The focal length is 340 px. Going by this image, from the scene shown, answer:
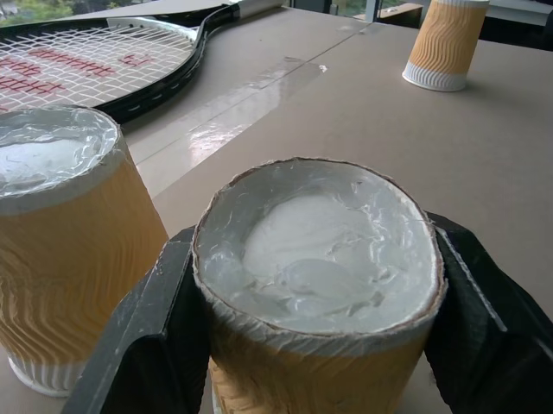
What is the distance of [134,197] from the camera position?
10.5 centimetres

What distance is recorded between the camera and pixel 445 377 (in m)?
0.068

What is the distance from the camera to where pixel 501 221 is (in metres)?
0.215

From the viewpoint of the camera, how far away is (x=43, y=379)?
11.9 cm

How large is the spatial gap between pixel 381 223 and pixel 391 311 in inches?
0.89

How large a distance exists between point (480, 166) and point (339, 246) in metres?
0.238

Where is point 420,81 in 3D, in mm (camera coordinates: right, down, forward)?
(158, -141, 373)

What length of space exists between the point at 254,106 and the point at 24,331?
10.36 inches

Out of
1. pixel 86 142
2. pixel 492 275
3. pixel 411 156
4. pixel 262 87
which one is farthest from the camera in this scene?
pixel 262 87

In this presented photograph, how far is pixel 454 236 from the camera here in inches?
2.94

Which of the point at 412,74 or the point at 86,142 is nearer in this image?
the point at 86,142

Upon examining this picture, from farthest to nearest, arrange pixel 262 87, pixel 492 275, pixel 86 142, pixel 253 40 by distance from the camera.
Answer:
pixel 253 40, pixel 262 87, pixel 86 142, pixel 492 275

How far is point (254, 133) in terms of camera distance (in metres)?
0.283

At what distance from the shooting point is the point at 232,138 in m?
0.276

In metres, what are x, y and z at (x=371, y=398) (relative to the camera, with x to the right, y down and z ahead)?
(0.019, 0.038, 0.067)

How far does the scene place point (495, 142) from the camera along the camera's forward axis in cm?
28.9

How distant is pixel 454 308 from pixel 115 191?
90 millimetres

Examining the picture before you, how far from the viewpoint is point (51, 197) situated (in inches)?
3.29

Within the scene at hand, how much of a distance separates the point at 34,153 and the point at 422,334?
0.109m

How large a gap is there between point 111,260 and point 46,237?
0.77 inches

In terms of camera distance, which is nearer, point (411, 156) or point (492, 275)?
point (492, 275)

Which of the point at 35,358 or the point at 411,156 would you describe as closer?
the point at 35,358

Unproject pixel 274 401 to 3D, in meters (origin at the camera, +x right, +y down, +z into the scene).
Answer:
(-0.001, 0.039, 0.068)
